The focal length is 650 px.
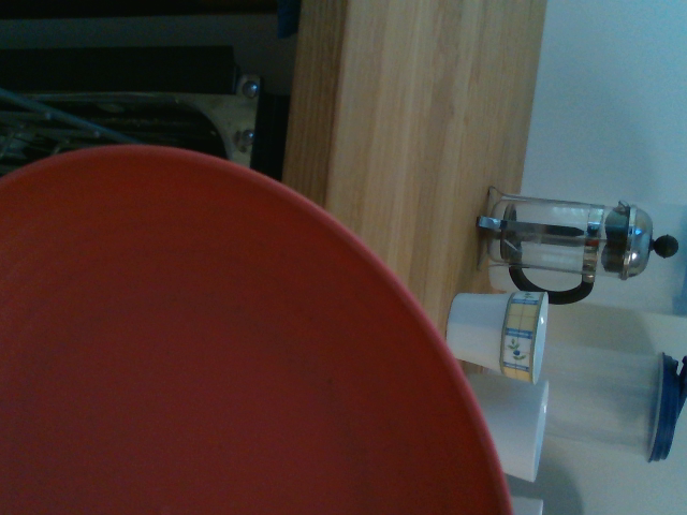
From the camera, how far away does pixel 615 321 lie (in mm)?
900

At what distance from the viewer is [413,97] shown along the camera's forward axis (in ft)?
1.32

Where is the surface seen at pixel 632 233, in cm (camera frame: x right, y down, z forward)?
(24.7, -1.5, 56.4)

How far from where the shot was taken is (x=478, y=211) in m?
0.61

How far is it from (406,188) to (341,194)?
3.80 inches

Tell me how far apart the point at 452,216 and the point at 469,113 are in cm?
8.6

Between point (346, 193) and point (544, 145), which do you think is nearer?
point (346, 193)

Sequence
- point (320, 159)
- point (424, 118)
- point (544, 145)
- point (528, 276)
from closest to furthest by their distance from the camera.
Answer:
1. point (320, 159)
2. point (424, 118)
3. point (528, 276)
4. point (544, 145)

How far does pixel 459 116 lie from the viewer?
50.9 centimetres

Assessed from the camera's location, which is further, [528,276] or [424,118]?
[528,276]

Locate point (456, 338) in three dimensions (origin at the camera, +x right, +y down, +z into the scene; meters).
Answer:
(0.096, 0.075, 0.561)

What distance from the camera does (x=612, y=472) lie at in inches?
35.92

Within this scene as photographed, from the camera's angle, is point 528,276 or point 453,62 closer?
point 453,62

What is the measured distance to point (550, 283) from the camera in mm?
640

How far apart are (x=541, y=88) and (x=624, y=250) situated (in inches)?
15.35

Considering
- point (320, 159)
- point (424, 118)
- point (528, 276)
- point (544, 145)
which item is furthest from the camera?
point (544, 145)

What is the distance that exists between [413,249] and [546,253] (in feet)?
0.72

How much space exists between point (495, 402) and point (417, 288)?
21.1 centimetres

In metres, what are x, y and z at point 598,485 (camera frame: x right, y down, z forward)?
(0.355, 0.329, 0.922)

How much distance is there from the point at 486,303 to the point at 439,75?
203 millimetres

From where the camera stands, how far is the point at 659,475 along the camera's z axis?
0.88 meters

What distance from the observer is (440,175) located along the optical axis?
47.9 centimetres

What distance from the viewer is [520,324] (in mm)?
526
